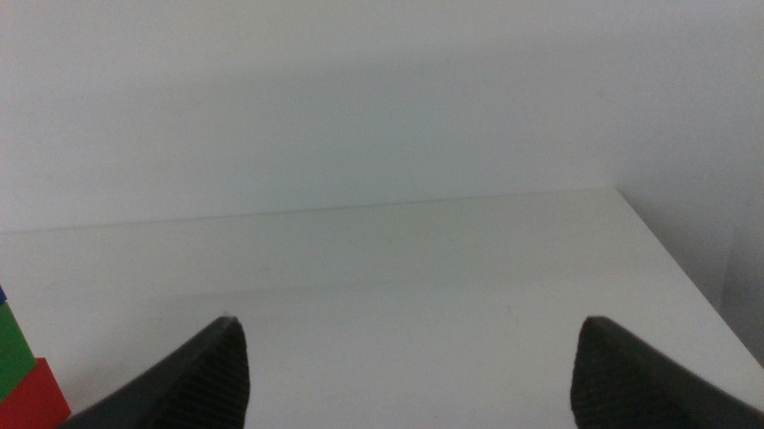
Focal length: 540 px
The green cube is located thirty-four centimetres from the end effector's fingertips.
